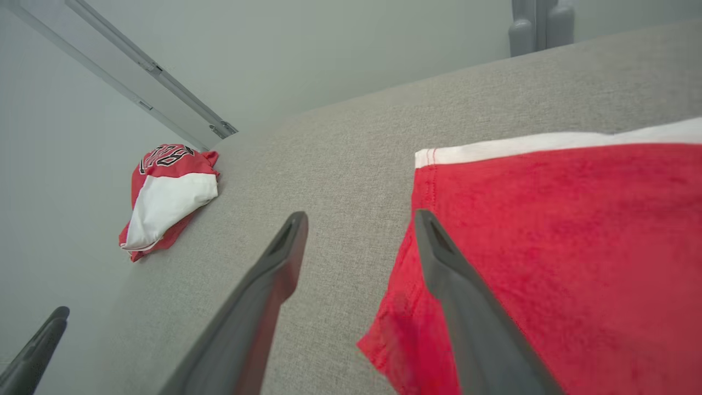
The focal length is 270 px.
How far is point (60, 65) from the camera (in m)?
0.67
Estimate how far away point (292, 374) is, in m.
0.21
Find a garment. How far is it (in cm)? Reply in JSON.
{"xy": [174, 176], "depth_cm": 43.2}
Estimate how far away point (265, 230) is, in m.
0.31
